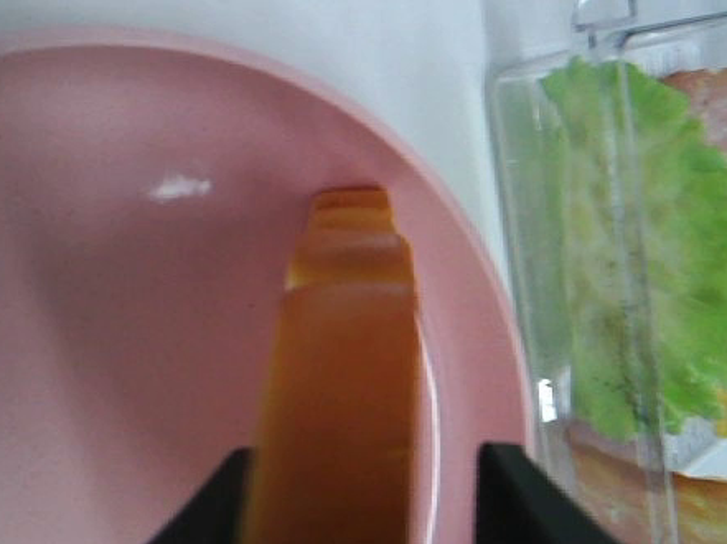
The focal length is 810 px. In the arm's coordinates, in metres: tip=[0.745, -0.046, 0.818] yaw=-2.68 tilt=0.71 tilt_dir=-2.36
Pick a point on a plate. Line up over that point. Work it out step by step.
Plate: pixel (79, 201)
Where the gripper would land: (141, 388)
Offset right in the picture ≈ -0.011 m
Offset up in the picture ≈ 0.041 m
Picture right, in the arm's axes = (cos(yaw), sin(yaw)) = (cos(-2.68), sin(-2.68)) = (-0.895, -0.445)
Picture up, in the arm's axes = (-sin(yaw), cos(yaw)) = (0.445, -0.895)
Move = offset right * picture right + offset up * picture up = -0.011 * (-0.895, -0.445) + 0.041 * (0.445, -0.895) = (0.028, -0.032) m
New position = tip + move = (0.745, -0.046) + (0.028, -0.032) = (0.773, -0.078) m
Distance to move = sqrt(0.028^2 + (-0.032)^2) = 0.043 m
Lined up to begin with (within 0.02 m)? 0.043 >= 0.02, so no
